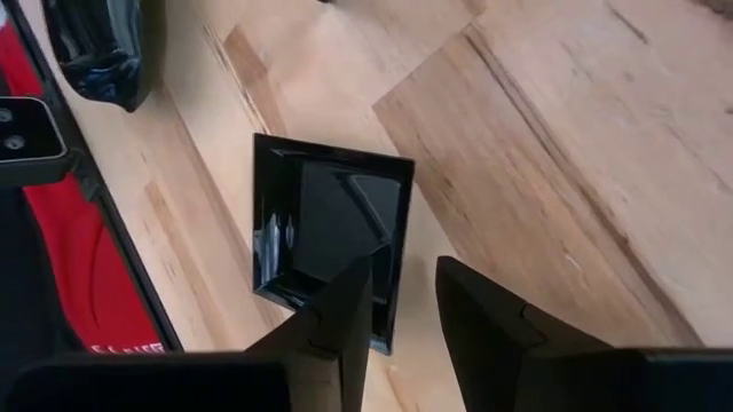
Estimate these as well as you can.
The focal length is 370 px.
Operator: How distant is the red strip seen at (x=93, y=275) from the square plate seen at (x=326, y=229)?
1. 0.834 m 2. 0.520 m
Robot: 2
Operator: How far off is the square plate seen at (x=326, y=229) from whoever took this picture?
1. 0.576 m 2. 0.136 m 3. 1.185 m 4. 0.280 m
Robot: 2
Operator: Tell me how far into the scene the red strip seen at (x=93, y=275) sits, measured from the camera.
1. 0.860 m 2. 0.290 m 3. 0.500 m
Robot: 3
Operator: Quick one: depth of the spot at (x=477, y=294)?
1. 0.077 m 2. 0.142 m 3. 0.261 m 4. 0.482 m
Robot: 1
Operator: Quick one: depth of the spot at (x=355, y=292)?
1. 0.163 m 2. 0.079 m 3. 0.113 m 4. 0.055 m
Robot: 2
